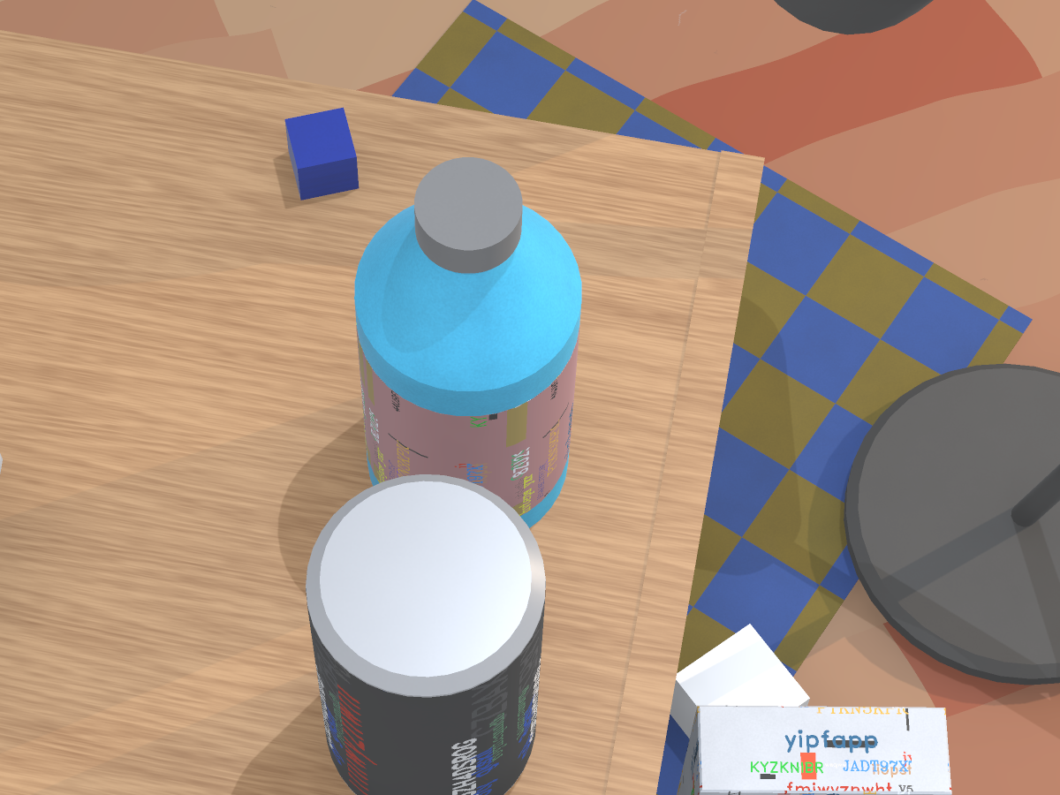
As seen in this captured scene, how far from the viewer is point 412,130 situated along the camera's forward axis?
91.8cm

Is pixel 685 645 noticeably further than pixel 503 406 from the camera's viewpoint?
Yes

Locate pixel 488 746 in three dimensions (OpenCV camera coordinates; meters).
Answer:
(-0.012, 0.101, 0.750)

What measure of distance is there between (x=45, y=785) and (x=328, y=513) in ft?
0.41

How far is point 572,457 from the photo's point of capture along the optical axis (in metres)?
0.86

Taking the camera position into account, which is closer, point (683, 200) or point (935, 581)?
point (683, 200)

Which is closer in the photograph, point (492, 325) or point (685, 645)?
point (492, 325)

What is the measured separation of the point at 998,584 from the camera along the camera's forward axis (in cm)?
118.8

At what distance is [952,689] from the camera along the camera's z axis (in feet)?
3.89

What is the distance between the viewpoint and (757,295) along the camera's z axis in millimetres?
1274

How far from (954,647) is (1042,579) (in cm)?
5.5

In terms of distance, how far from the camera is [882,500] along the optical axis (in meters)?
1.21

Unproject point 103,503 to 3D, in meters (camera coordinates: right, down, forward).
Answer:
(-0.140, 0.035, 0.850)

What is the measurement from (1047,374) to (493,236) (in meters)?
0.59

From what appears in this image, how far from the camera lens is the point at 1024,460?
1.22 metres

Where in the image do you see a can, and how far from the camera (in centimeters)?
[427,638], 70.1 centimeters

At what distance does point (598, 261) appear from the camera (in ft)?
2.94

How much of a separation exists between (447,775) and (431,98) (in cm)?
62.2
